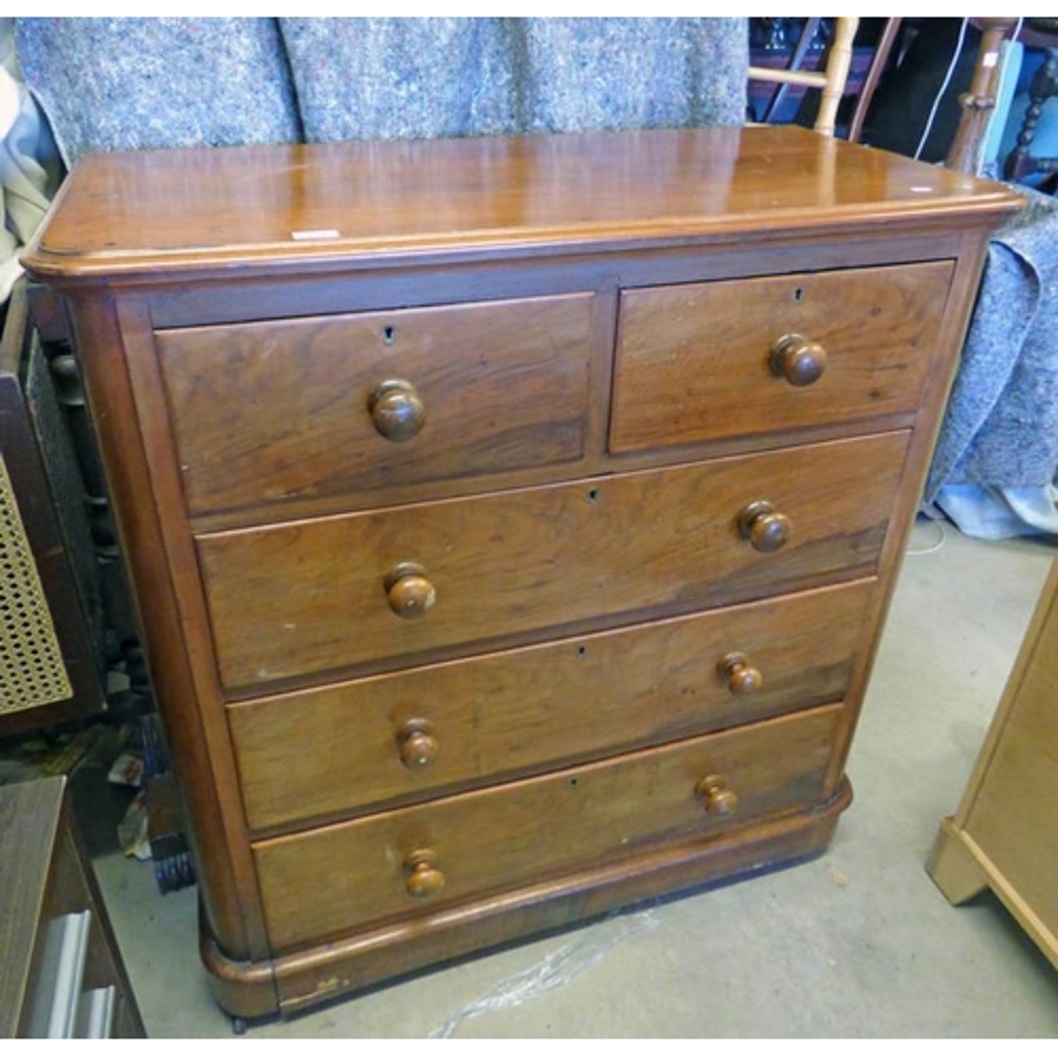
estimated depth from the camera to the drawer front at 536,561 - 1.85 m
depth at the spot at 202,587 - 1.71 m
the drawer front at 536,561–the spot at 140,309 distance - 0.58 m
